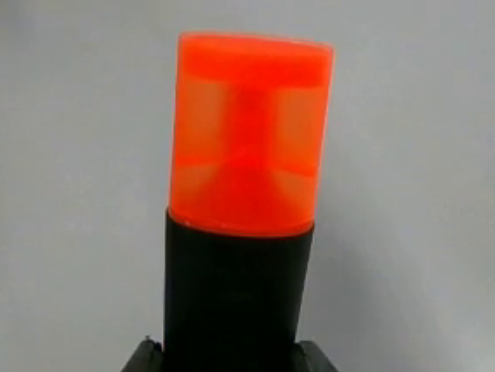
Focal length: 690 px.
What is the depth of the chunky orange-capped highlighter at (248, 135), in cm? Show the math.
Real size ~ 2.6 cm
Opposite edges: (175, 131), (321, 140)
Size in the image = sqrt((321 - 175)**2 + (140 - 131)**2) = 146 px
Distance = focal length * real size / size in the image = 690 * 2.6 / 146 = 12.3 cm
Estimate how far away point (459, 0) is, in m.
0.357
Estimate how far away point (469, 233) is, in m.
0.330
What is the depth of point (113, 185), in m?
0.385
